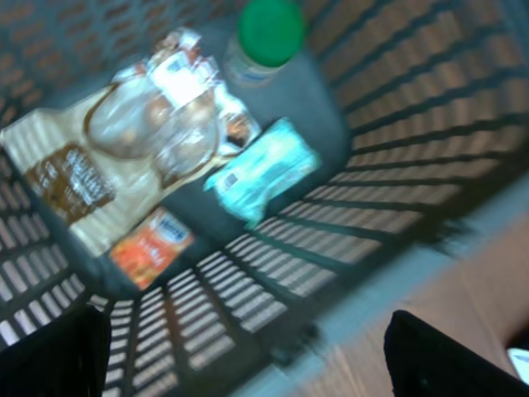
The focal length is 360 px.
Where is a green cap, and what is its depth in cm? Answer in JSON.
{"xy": [270, 28], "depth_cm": 34.8}
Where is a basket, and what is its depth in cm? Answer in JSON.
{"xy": [419, 145], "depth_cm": 34.0}
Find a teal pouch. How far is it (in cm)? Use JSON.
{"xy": [265, 170], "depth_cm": 40.6}
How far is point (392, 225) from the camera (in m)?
0.235
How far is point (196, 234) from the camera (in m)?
0.409
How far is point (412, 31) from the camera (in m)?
0.311
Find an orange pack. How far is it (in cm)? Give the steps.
Pixel: (151, 245)
Edges: (124, 272), (175, 223)
Apparent size = √((175 − 124)² + (272 − 223)²) = 71 px
Actual size ≈ 7.1 cm
Distance = focal length × actual size / apparent size = 360 × 7.1 / 71 = 36.0 cm
